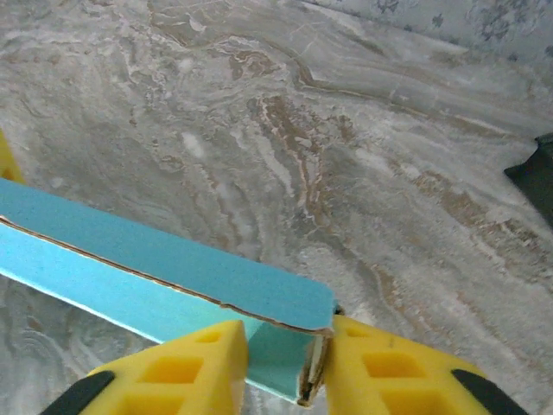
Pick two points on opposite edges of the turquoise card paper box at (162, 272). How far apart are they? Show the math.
Real span ~ 3.0 cm
Opposite edges: (142, 334), (175, 236)
Span in pixels = sqrt((175 - 142)**2 + (334 - 236)**2) = 103 px
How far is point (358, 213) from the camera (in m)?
0.262
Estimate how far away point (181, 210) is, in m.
0.263
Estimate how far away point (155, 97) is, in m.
0.327
